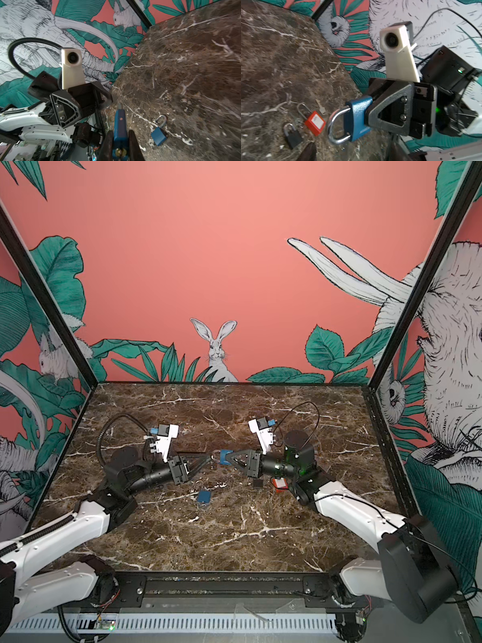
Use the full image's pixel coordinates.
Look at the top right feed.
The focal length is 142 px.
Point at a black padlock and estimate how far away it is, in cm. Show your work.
Pixel: (293, 137)
Opposite edges: (286, 123), (297, 145)
Size in pixels = √((297 - 286)² + (145 - 123)²) = 25 px
True size ≈ 5.3 cm
Depth = focal length × true size / size in pixels = 142 × 5.3 / 25 = 30.1 cm
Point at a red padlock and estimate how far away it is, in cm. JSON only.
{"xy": [315, 123], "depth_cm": 36.2}
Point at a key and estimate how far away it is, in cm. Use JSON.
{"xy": [321, 108], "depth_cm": 43.6}
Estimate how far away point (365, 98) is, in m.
0.154
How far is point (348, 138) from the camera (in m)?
0.141
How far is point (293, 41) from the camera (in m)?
0.531
